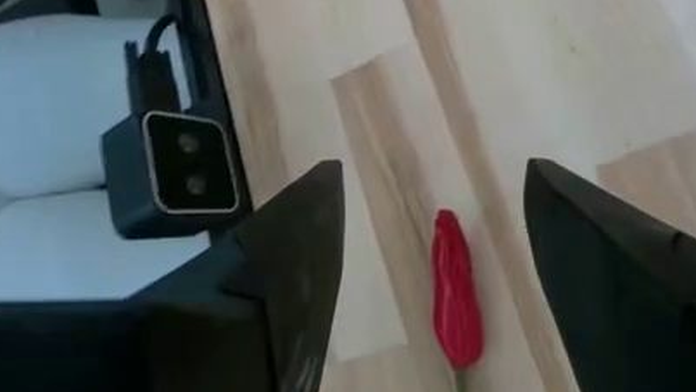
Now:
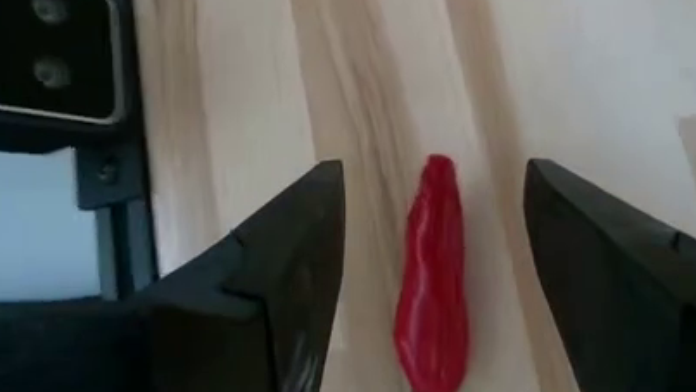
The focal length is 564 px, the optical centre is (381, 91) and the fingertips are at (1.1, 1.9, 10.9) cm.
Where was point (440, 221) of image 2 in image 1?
[453, 251]
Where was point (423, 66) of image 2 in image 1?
[432, 150]
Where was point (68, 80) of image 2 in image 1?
[204, 187]
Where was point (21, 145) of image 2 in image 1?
[182, 233]
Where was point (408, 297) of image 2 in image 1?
[440, 300]
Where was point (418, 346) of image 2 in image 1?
[449, 331]
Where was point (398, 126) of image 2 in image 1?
[421, 193]
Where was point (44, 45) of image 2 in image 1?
[189, 168]
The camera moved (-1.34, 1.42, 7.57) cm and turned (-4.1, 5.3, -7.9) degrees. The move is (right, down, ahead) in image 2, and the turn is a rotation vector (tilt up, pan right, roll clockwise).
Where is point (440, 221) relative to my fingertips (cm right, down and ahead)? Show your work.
In image 1: (453, 251)
Lens distortion: small
Without the rotation = (453, 251) rotated by (4.1, -5.3, 7.9) degrees = (380, 212)
Parallax in x = 380 − 440 = -60 px
Pixels from centre = 380 − 381 = -1 px
Depth = (focal length × move right − pixels from centre × move ahead) ÷ parallax = (564 × (-1.34) − (-1) × 7.57) ÷ (-60) = (-755.76 − (-7.57)) ÷ (-60) = -748.19 ÷ (-60) = 12.5 cm
Right of the camera = (x − centre x) × depth ÷ focal length = (440 − 381) × 12.5 ÷ 564 = 1.3 cm
Down from the camera = (y − centre y) × depth ÷ focal length = (221 − 91) × 12.5 ÷ 564 = 2.9 cm
From the fingertips = (right, down, depth) − fingertips = (1.3, 2.9, 12.5) − (1.1, 1.9, 10.9) = (0.2, 1.0, 1.6) cm
If I closed now, would that point be between the fingertips? maybe
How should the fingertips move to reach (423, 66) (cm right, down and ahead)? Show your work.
In image 1: (432, 150)
Lens distortion: small
Without the rotation = (432, 150) rotated by (4.1, -5.3, 7.9) degrees = (374, 112)
Parallax in x = 374 − 423 = -49 px
Pixels from centre = 374 − 381 = -7 px
Depth = (focal length × move right − pixels from centre × move ahead) ÷ parallax = (564 × (-1.34) − (-7) × 7.57) ÷ (-49) = (-755.76 − (-52.99)) ÷ (-49) = -702.77 ÷ (-49) = 14.3 cm
Right of the camera = (x − centre x) × depth ÷ focal length = (423 − 381) × 14.3 ÷ 564 = 1.1 cm
Down from the camera = (y − centre y) × depth ÷ focal length = (66 − 91) × 14.3 ÷ 564 = -0.6 cm
From the fingertips = (right, down, depth) − fingertips = (1.1, -0.6, 14.3) − (1.1, 1.9, 10.9) = (0.0, -2.5, 3.4) cm
If I closed now, would that point be between the fingertips? no
